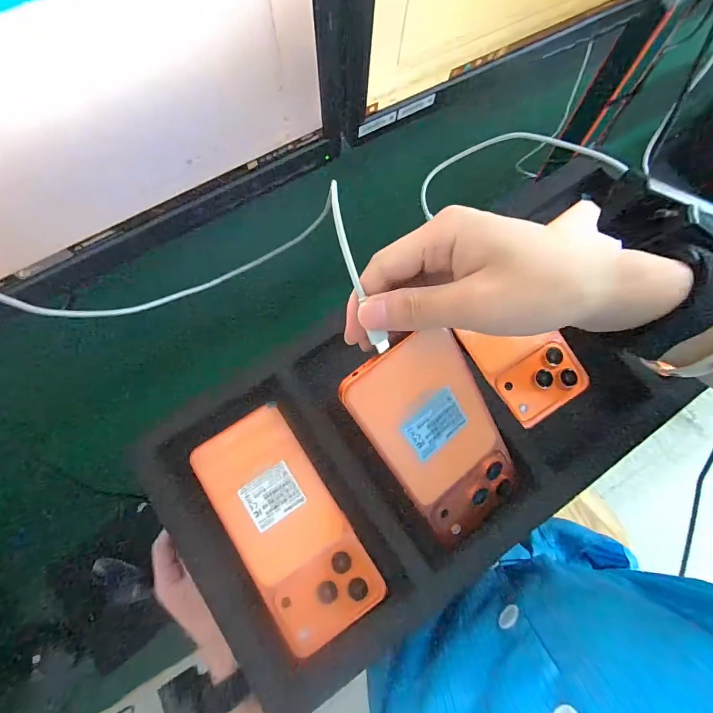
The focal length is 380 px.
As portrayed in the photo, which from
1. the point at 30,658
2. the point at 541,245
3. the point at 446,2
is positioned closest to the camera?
the point at 541,245

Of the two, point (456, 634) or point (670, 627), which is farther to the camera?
point (456, 634)

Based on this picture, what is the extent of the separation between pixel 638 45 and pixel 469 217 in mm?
522

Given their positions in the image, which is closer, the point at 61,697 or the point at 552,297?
the point at 552,297

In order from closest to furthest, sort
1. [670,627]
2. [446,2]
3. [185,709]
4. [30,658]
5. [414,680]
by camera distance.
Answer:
[670,627] → [414,680] → [185,709] → [446,2] → [30,658]

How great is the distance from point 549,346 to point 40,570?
828 millimetres

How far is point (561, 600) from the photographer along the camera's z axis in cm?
30.8

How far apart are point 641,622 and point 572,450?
118mm

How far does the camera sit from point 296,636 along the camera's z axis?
0.261m

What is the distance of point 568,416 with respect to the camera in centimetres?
30.9

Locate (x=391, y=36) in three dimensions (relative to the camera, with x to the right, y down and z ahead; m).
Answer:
(0.040, -0.364, 0.435)

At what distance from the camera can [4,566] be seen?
60.3cm

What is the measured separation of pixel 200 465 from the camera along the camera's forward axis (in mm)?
288

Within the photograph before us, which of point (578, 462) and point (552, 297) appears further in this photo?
point (578, 462)

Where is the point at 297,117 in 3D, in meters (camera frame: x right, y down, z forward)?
(-0.047, -0.191, 0.307)

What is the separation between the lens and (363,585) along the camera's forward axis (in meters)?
0.272

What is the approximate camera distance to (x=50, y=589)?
62.8cm

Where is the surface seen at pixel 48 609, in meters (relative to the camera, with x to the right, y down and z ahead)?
(-0.499, 0.409, 0.622)

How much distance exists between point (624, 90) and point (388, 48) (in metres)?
0.339

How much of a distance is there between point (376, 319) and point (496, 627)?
26.9 centimetres

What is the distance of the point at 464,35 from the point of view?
0.414m

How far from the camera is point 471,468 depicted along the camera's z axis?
0.267m

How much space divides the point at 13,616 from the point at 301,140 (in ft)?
2.649
